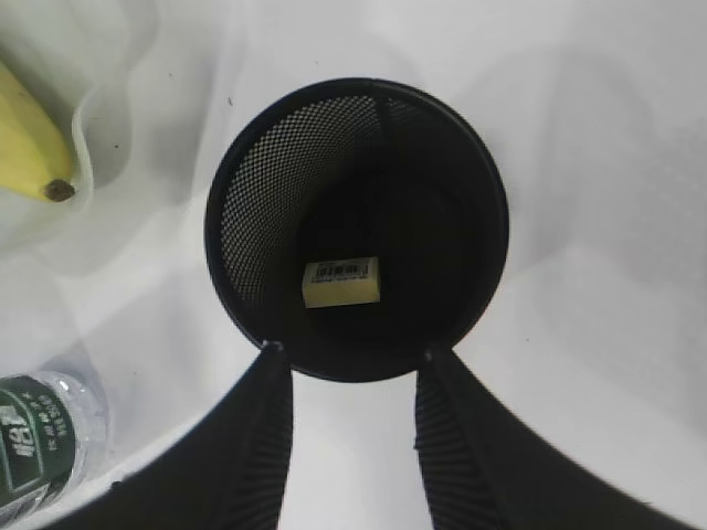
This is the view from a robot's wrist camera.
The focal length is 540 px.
Input: I'm wondering how far the yellow eraser at (343, 282) is from the bottle at (39, 443). I need it in cm.
Output: 13.3
Input: I'm wondering how far the spot at pixel (574, 55) is from the pen holder at (239, 182). I need it in cm.
Output: 16.8
Input: I'm wondering how far the spot at pixel (526, 254) is from the spot at pixel (482, 475). I need it in cm.
Output: 17.9
Input: I'm wondering how far the spot at pixel (417, 311) is from the spot at pixel (106, 472). I need it in cm.
Output: 16.8
Input: I'm wondering how far the spot at pixel (647, 352) is from the spot at pixel (510, 483). I need it in cm.
Output: 18.9
